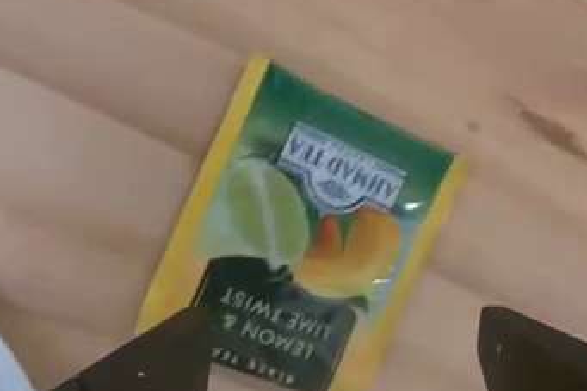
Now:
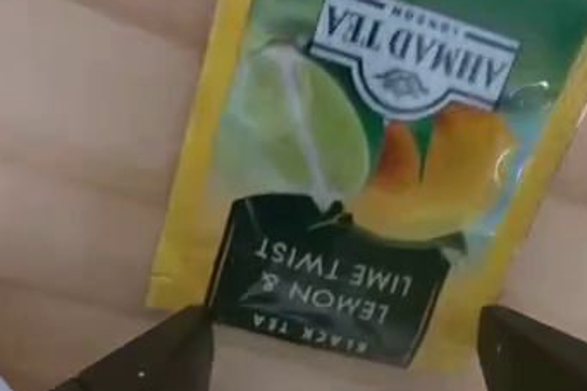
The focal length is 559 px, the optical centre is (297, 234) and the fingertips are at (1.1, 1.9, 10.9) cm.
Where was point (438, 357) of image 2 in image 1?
[343, 390]
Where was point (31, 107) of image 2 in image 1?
[68, 186]
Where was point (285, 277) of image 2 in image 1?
[241, 318]
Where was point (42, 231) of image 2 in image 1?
[65, 276]
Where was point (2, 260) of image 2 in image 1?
[33, 298]
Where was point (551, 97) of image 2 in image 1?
[424, 209]
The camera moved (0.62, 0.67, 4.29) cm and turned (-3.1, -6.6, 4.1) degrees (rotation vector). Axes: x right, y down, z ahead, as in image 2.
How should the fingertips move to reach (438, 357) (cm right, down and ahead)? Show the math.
Same point in image 1: (343, 390)
Lens distortion: small, but there's too little parallax to triangulate reliably
Depth by eye ≈ 11.3 cm
Right of the camera = (x - centre x) * depth / focal length = (438 - 297) * 11.3 / 559 = 2.9 cm
Down from the camera = (y - centre y) * depth / focal length = (357 - 234) * 11.3 / 559 = 2.5 cm
Offset = (right, down, depth) - fingertips = (2.9, 2.5, 11.3) - (1.1, 1.9, 10.9) = (1.8, 0.6, 0.4) cm
Would closing now pinch that exact spot? yes
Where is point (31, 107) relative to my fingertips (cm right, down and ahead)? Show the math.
Same point in image 1: (68, 186)
Lens distortion: small
Without the rotation = (68, 186) rotated by (3.1, 6.6, -4.1) degrees = (135, 172)
Disparity in x = 135 - 31 = 104 px
Pixels from centre = 135 - 297 = -162 px
Depth = (focal length * move right - pixels from centre * move ahead) / disparity = (559 * 0.62 - (-162) * 4.29) / 104 = (346.58 - (-694.98)) / 104 = 1041.56 / 104 = 10.0 cm
Right of the camera = (x - centre x) * depth / focal length = (31 - 297) * 10.0 / 559 = -4.8 cm
Down from the camera = (y - centre y) * depth / focal length = (107 - 234) * 10.0 / 559 = -2.3 cm
Offset = (right, down, depth) - fingertips = (-4.8, -2.3, 10.0) - (1.1, 1.9, 10.9) = (-5.9, -4.2, -0.9) cm
Would closing now pinch that exact spot? no
